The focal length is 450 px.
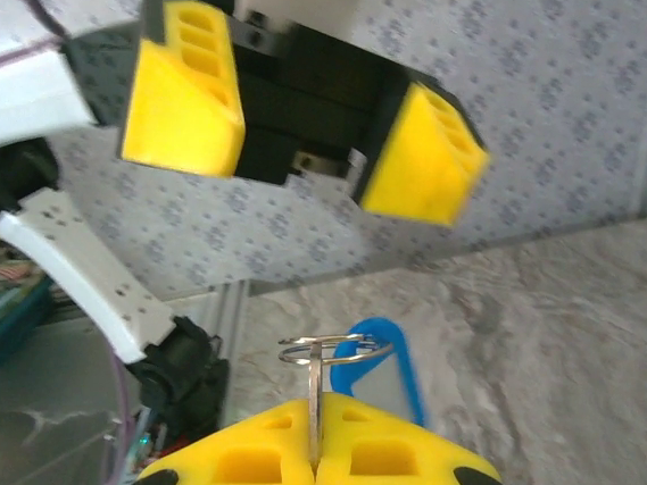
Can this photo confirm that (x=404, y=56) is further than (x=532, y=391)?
Yes

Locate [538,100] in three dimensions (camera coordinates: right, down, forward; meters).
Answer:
(0.337, -0.223, 0.707)

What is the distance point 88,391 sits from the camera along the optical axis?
0.65 metres

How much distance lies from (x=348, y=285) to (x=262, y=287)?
0.579 feet

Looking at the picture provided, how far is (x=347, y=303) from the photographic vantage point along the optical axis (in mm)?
716

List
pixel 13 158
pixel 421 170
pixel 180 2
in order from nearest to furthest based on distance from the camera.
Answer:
pixel 180 2, pixel 421 170, pixel 13 158

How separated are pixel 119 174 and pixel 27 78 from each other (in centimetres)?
44.3

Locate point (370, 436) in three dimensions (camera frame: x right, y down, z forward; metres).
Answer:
(0.008, 0.032, 0.072)

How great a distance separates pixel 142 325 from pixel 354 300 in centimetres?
35.1

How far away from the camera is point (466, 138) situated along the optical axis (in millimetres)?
172

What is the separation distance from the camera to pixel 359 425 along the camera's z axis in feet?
0.25

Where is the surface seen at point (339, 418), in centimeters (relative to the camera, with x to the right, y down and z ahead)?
(0.3, 3.2, 7.9)

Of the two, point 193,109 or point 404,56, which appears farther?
point 404,56

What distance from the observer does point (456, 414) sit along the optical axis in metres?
0.50

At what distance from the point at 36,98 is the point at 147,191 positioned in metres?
0.44

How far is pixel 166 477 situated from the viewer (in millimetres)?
61

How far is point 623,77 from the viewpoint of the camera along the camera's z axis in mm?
696

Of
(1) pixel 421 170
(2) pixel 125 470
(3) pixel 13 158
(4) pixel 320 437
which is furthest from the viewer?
(2) pixel 125 470

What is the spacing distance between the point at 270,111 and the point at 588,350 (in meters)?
0.53

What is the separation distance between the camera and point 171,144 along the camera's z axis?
115mm

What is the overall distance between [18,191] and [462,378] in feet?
1.72

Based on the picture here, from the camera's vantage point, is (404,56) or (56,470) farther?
(404,56)

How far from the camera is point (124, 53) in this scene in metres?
0.25
